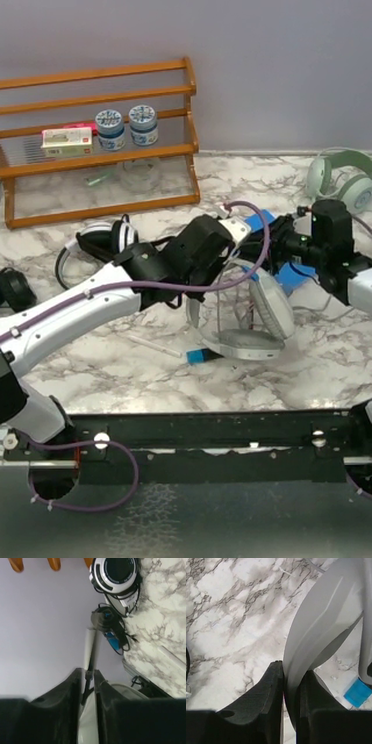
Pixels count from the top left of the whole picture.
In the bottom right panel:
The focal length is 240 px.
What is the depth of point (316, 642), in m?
0.100
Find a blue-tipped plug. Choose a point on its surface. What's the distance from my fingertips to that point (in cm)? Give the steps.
Where the fingertips would meet: pixel (292, 668), depth: about 14.9 cm
Blue-tipped plug: pixel (360, 692), depth: about 31.2 cm
Forward = object depth - fingertip depth = 31.2 - 14.9 = 16.3 cm
Right of the fingertips: about 8.0 cm
Down from the fingertips: about 5.2 cm
Straight-line distance = sqrt(forward^2 + right^2 + down^2) = sqrt(16.3^2 + 8.0^2 + 5.2^2) = 18.9 cm
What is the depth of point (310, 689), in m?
0.097
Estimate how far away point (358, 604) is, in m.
0.092
